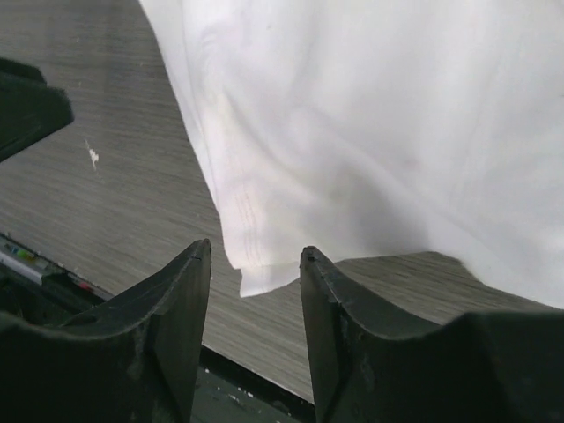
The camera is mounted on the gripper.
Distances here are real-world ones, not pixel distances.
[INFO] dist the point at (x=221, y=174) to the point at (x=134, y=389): 15.8 centimeters
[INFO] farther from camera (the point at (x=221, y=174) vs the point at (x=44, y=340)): the point at (x=221, y=174)
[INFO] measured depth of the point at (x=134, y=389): 6.1 centimeters
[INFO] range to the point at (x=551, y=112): 14.2 centimeters
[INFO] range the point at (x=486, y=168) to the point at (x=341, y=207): 6.2 centimeters
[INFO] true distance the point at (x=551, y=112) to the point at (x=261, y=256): 13.8 centimeters
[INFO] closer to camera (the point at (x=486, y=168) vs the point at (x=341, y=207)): the point at (x=486, y=168)
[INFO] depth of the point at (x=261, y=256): 20.4 centimeters
